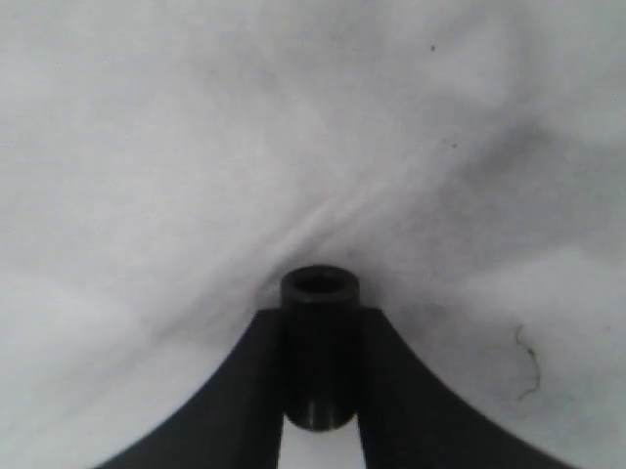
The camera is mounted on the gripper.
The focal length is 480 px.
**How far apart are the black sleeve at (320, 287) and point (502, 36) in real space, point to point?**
7.1 centimeters.

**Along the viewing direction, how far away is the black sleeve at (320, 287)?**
11.9 centimeters.

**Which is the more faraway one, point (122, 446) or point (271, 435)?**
Point (122, 446).

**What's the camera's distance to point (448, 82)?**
11.0 centimeters.

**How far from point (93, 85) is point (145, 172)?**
2.2 centimeters.

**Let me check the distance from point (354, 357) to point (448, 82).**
6.6 centimeters.

